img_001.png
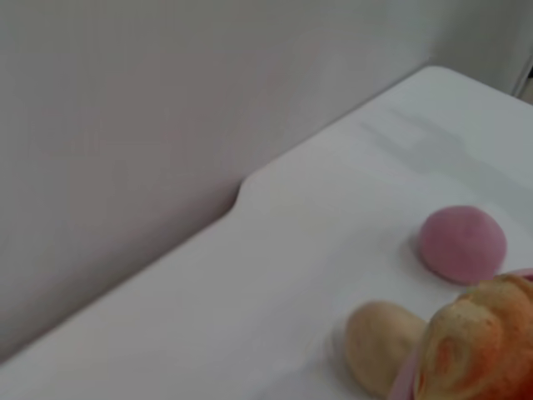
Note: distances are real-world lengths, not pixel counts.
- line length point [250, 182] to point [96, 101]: 19.3 centimetres.
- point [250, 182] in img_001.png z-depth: 47.5 centimetres.
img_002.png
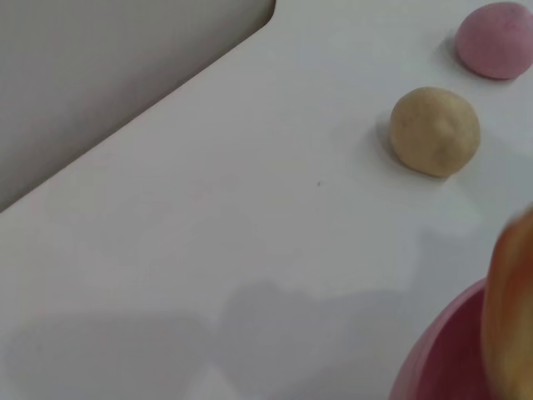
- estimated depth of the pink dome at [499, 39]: 40.7 centimetres.
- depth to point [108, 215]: 33.3 centimetres.
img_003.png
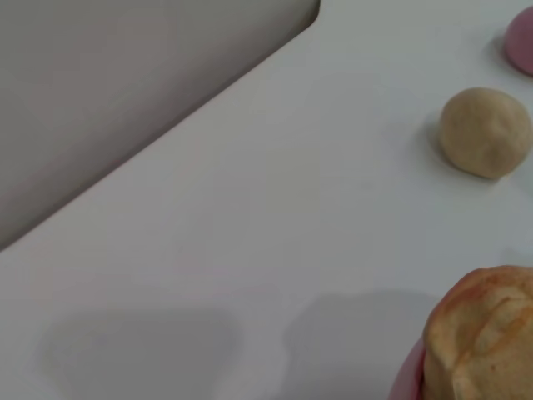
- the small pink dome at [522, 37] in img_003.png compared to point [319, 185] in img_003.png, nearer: Point [319, 185] in img_003.png.
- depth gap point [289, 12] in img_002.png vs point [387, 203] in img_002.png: 10.6 centimetres.
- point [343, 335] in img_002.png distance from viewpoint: 30.1 centimetres.
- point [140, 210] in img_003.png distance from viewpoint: 34.2 centimetres.
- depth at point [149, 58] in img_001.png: 32.2 centimetres.
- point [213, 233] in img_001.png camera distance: 42.1 centimetres.
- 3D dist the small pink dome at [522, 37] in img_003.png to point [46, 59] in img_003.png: 35.9 centimetres.
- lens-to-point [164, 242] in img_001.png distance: 44.0 centimetres.
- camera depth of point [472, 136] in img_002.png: 34.8 centimetres.
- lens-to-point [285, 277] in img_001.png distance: 39.5 centimetres.
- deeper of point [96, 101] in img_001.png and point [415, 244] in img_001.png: Point [415, 244] in img_001.png.
